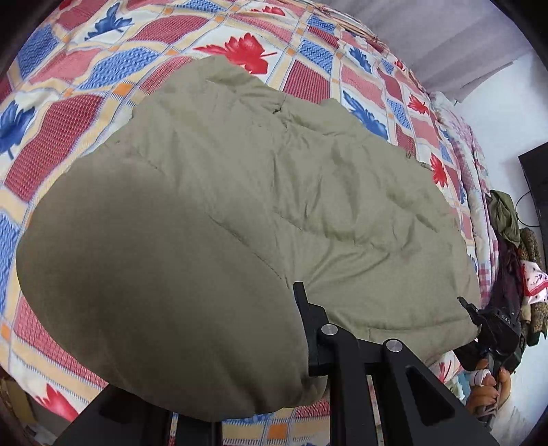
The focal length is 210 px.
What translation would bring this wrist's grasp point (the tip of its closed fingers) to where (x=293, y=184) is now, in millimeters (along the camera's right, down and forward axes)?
(16, -78, 48)

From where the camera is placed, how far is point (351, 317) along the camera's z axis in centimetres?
16.4

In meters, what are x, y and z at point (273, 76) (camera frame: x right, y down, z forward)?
(-0.004, -0.275, 0.294)

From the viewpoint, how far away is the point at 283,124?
8.09 inches

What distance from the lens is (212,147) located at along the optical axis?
0.500ft

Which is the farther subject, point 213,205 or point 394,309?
point 394,309

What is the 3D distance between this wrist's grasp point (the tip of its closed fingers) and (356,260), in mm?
92

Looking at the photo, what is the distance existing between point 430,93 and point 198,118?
4.460 ft

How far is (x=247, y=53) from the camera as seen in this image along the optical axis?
0.898 feet

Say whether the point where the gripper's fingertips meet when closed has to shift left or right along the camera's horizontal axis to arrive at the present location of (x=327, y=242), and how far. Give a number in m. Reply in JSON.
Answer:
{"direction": "right", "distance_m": 0.044}

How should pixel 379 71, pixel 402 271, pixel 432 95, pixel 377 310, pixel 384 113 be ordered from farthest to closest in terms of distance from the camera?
pixel 432 95
pixel 379 71
pixel 384 113
pixel 402 271
pixel 377 310

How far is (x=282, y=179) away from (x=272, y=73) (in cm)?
26.5

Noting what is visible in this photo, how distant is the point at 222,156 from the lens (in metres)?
0.154

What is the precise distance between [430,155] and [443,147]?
0.781 ft

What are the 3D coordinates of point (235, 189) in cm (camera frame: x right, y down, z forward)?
(-2.9, -3.3, 15.0)

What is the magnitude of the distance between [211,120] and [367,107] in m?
0.408

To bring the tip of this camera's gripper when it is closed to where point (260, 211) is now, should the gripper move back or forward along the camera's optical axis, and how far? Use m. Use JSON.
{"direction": "forward", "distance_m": 0.024}

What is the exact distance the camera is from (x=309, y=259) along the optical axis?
0.164 metres

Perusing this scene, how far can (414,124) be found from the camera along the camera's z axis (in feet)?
1.629

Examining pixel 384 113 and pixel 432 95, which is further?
pixel 432 95

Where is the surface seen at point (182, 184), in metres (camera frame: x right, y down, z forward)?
(-0.065, -0.035, 0.135)

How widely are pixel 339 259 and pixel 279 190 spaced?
7.7 cm

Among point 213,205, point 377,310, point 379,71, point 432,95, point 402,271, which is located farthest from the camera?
point 432,95

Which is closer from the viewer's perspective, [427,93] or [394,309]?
[394,309]

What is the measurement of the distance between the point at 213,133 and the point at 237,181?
0.051 metres

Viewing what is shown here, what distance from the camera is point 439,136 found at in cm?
60.9

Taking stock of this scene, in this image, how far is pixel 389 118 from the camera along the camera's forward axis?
430mm
